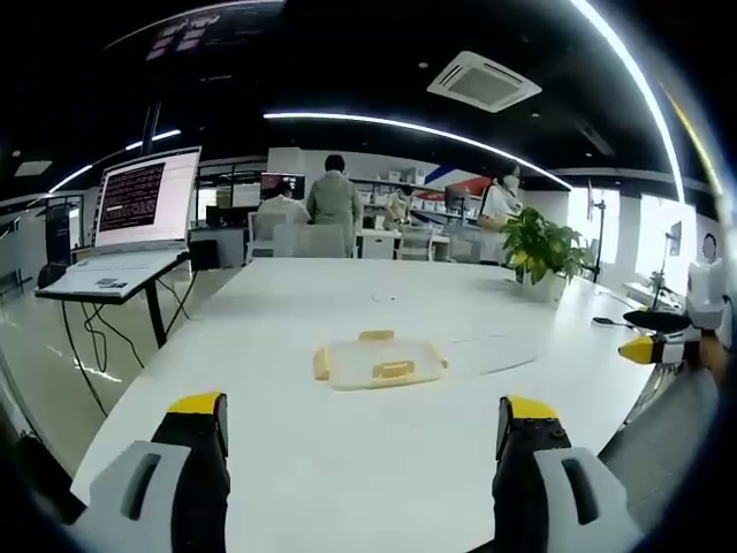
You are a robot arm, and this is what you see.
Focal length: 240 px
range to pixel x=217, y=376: 29.0 cm
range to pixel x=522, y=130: 309.1 cm
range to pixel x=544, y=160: 395.4 cm
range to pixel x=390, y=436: 22.9 cm
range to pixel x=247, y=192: 475.2 cm
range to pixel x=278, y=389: 28.8 cm
